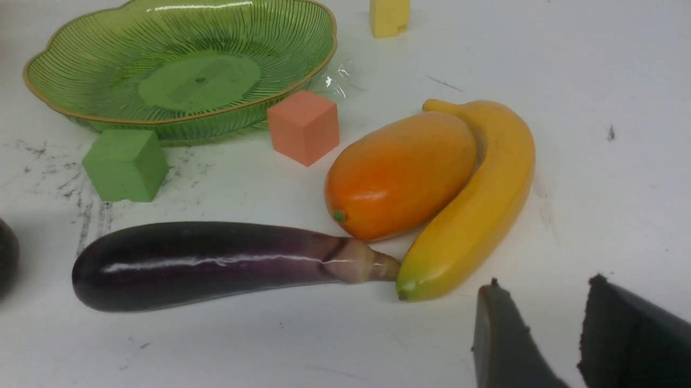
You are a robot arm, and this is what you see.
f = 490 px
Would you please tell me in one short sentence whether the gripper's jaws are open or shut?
The gripper's jaws are open.
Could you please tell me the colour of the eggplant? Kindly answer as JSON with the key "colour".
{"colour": "dark purple"}
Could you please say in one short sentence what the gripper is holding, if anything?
The gripper is not holding anything.
nearer the camera? the yellow cube seen at column 389, row 18 or the green cube seen at column 124, row 164
the green cube
I'm trying to figure out if pixel column 382, row 161 or pixel column 670, row 190 is closer to the camera. Which?
pixel column 382, row 161
Depth to the orange cube seen at column 304, row 126, please.
32.5 centimetres
